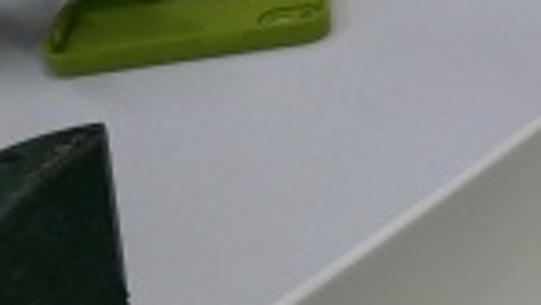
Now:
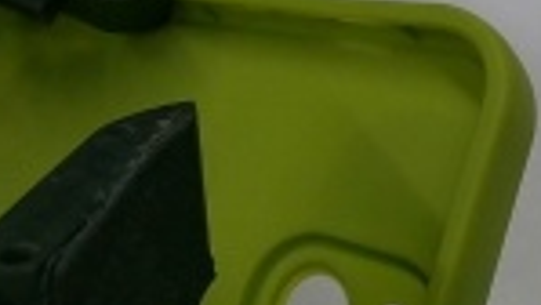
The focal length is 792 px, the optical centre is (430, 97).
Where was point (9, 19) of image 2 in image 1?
moved
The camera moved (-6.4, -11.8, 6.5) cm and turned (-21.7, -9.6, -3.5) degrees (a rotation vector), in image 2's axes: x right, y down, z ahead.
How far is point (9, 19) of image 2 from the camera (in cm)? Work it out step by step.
Same point in image 1: it moved, so can't triangulate
Depth ≈ 18.7 cm
